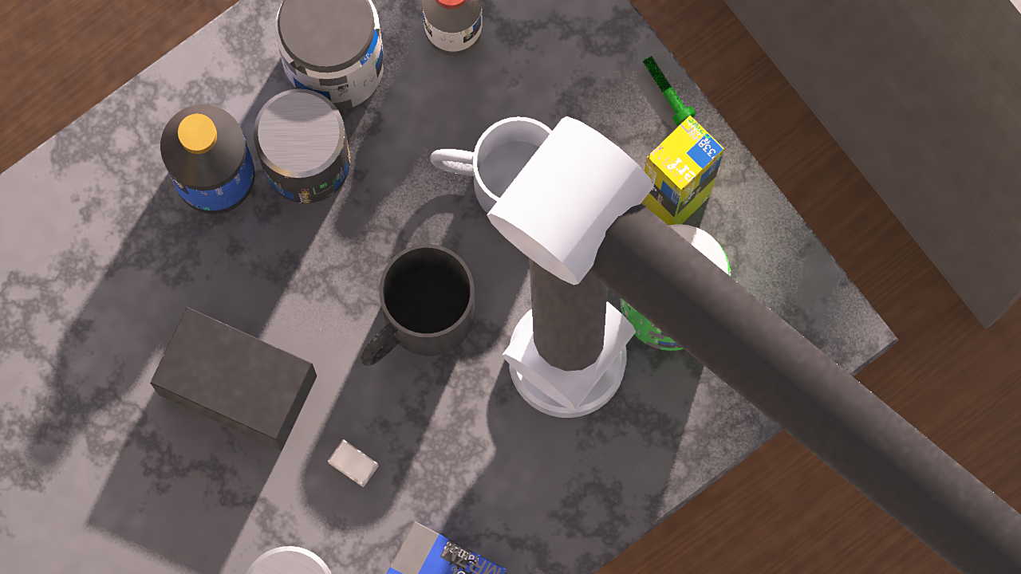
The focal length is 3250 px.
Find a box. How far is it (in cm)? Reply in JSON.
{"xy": [234, 379], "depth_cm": 263.2}
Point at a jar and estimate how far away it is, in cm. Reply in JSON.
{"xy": [331, 48], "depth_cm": 261.2}
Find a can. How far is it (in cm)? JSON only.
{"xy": [302, 145], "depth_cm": 262.6}
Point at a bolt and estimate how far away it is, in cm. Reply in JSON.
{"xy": [668, 92], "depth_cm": 273.3}
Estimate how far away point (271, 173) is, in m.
2.647
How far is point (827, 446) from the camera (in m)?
2.135
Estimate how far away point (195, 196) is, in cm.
266.4
